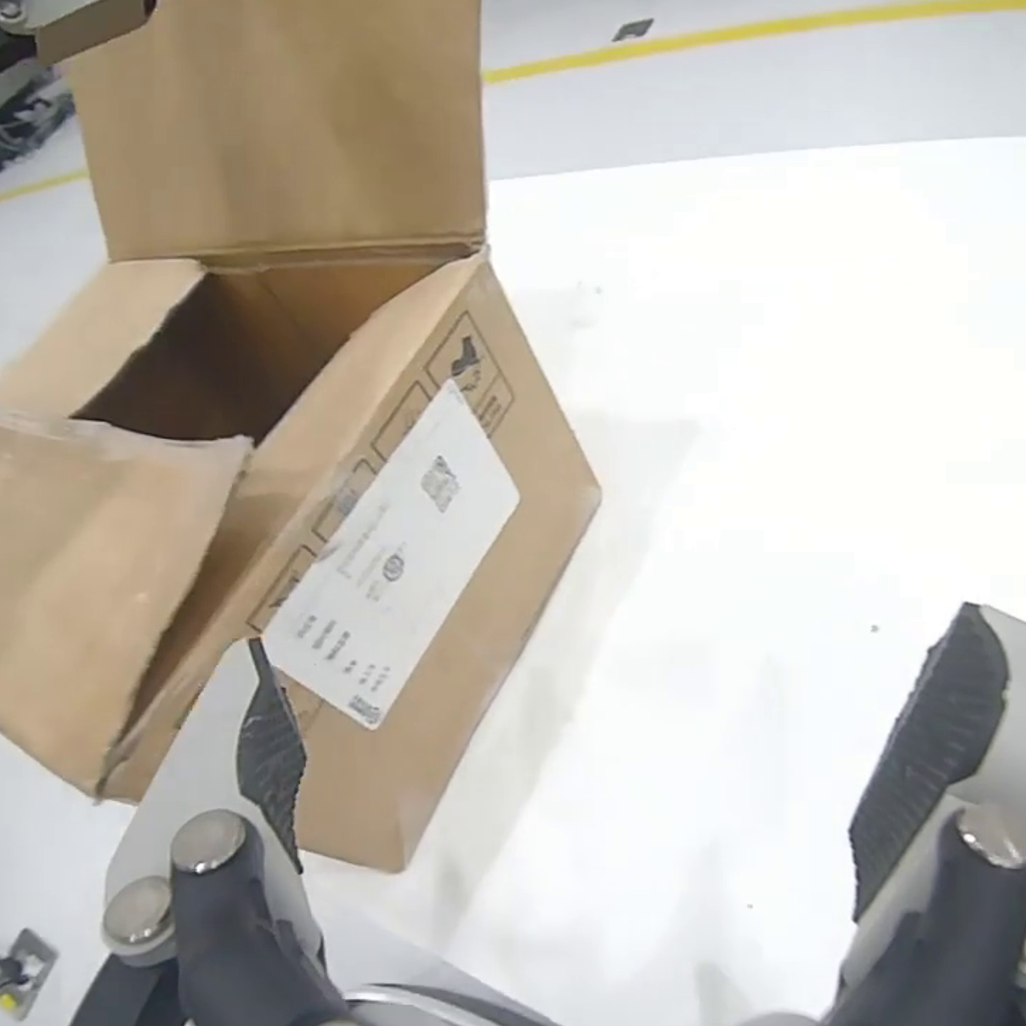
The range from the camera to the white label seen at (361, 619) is 25.9 centimeters.
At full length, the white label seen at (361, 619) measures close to 12.5 centimeters.
